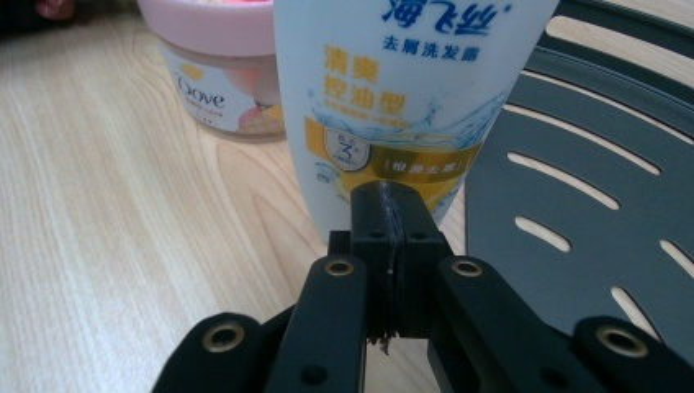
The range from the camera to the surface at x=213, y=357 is 5.3 cm.
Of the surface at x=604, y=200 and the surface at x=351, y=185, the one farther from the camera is the surface at x=604, y=200.
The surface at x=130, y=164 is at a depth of 17.2 cm.
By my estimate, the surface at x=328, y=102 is 8.5 cm from the camera.
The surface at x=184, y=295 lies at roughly 13.6 cm from the camera.
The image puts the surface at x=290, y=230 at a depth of 15.5 cm.
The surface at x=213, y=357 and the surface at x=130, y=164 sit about 15.1 cm from each other.
